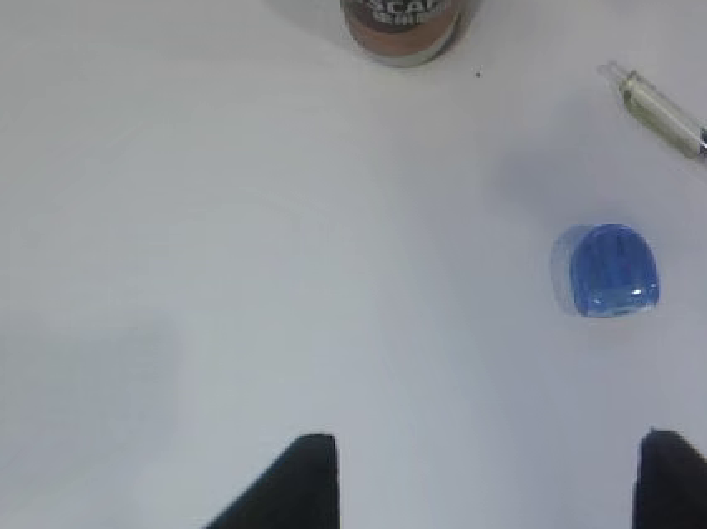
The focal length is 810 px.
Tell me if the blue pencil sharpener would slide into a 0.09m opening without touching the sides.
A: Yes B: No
A
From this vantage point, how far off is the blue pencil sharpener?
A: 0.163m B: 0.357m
B
